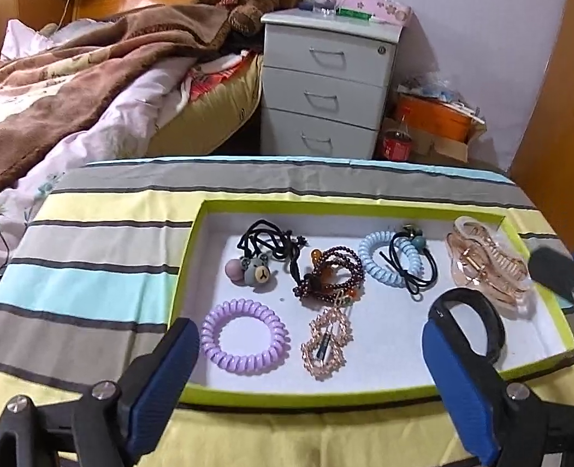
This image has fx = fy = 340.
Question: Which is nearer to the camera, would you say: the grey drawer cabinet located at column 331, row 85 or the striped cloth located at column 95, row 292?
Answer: The striped cloth is the nearer one.

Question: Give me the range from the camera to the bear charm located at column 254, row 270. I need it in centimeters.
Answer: That's 22.9 cm.

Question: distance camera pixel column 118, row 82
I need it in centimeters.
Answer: About 62.5 cm.

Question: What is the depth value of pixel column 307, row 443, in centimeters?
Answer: Pixel column 307, row 443 sits about 16.2 cm away.

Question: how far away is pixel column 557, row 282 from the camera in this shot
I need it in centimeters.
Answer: Its depth is about 11.6 cm.

